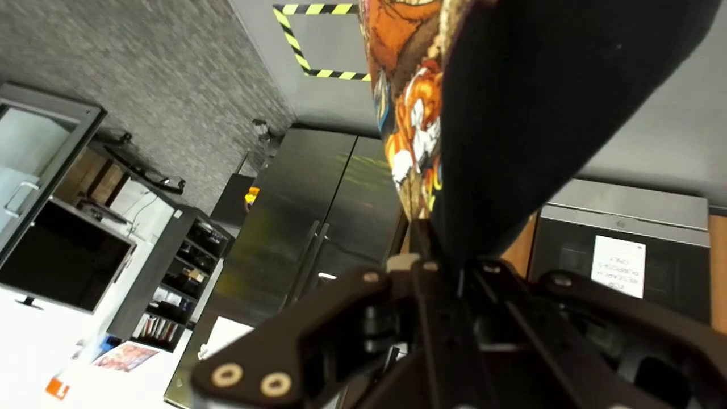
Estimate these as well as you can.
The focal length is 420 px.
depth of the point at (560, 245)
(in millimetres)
2469 millimetres
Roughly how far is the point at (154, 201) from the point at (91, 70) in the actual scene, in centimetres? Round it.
144 centimetres
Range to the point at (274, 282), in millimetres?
2570 millimetres
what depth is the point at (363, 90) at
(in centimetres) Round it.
230 centimetres
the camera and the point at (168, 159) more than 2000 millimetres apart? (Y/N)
Y
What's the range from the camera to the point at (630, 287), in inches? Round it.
88 inches
